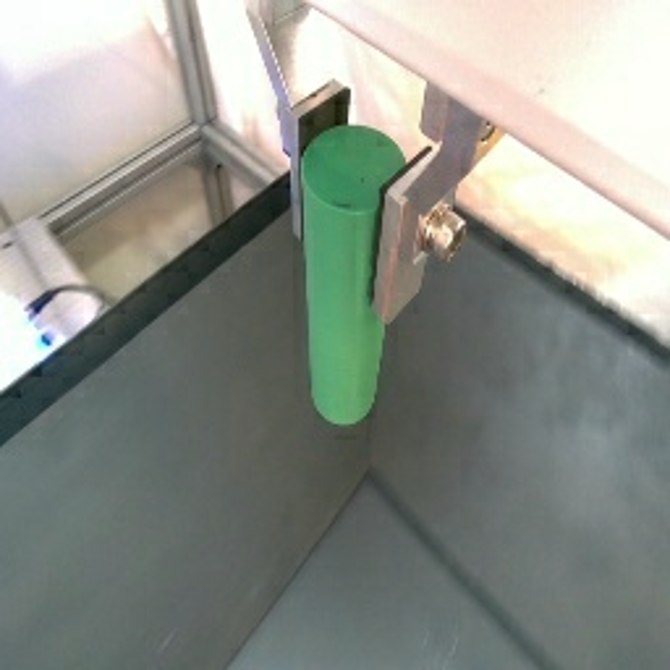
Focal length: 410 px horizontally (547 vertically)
viewer distance to the surface at column 153, row 30 (cm) = 69.5
sensor-to-grey floor at column 352, row 587 distance (cm) = 36.9
the surface at column 325, row 289 compared to the surface at column 485, row 192, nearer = surface at column 325, row 289
Euclidean distance the grey floor at column 352, row 587 to the surface at column 485, row 192 (cm) = 31.9
straight-line distance the surface at column 490, row 367 to the surface at column 153, row 30 (cm) = 69.3
the surface at column 336, row 548 depth estimate (cm) = 38.6
